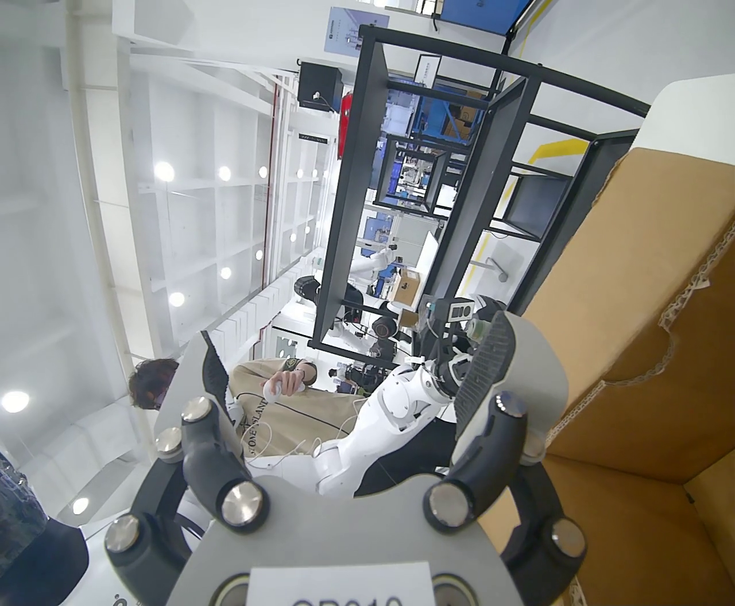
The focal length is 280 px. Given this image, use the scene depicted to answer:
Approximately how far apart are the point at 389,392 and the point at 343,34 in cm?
419.8

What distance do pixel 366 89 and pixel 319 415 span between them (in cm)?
89.8

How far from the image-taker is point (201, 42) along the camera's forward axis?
119.33 inches

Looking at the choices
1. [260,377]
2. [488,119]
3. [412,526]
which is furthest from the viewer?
[260,377]

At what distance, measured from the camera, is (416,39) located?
19.84 inches

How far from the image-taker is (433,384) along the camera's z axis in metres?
0.435

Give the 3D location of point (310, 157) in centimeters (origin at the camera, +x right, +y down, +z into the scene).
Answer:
(-83.5, -322.4, 560.3)

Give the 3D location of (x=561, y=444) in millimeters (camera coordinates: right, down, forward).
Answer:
(170, 103, 214)

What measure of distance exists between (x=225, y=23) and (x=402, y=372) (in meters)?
4.559

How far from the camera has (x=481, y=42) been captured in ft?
9.161

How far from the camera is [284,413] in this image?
88.5cm

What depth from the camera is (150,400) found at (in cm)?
101.7

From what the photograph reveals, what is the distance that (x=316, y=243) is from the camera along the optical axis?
6467 millimetres

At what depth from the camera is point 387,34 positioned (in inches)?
19.97

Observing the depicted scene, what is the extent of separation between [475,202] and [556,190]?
128.9 cm

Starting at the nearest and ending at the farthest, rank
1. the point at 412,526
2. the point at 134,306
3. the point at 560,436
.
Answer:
the point at 412,526 < the point at 560,436 < the point at 134,306

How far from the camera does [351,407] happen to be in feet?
3.066

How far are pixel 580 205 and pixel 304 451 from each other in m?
1.125

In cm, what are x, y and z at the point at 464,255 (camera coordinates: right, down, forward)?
(27.9, -14.0, 66.5)

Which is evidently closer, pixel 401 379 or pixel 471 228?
pixel 401 379

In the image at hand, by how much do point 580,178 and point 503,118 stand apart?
41.7cm

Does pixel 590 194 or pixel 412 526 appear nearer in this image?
pixel 412 526

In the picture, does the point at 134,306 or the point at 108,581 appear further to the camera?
the point at 134,306
